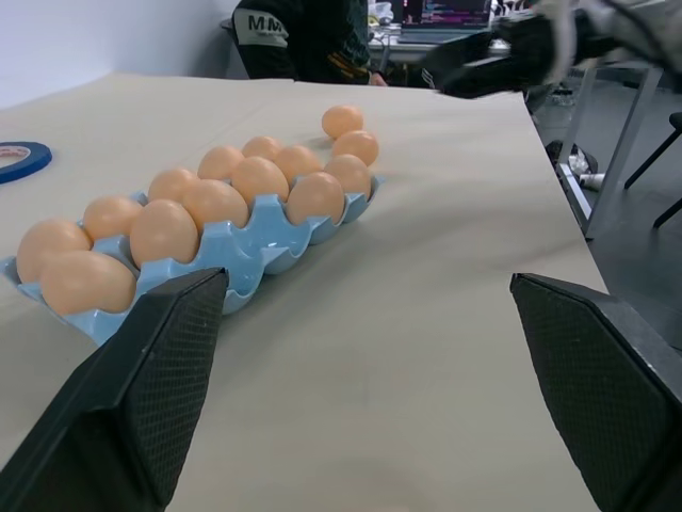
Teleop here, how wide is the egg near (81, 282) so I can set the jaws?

0.030 m

